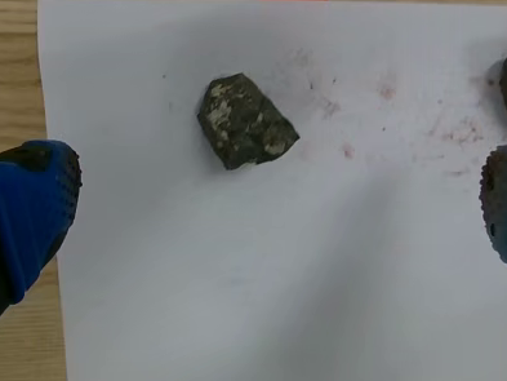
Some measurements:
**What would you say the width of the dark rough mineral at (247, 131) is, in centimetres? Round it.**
2

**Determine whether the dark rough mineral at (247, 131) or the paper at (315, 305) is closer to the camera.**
dark rough mineral

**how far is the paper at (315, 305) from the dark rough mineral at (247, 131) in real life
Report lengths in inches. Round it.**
3

